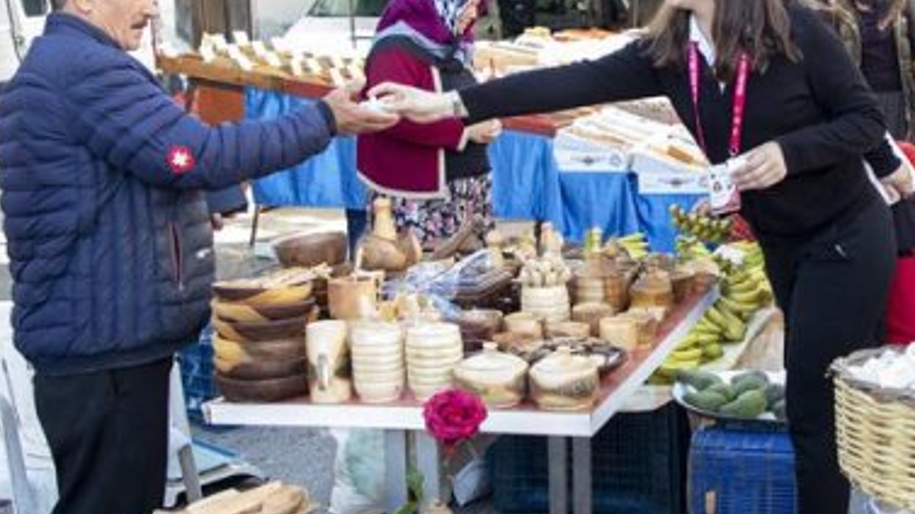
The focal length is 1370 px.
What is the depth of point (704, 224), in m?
6.391
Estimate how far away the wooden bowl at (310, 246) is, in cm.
382.2
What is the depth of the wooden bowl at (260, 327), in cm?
309.0
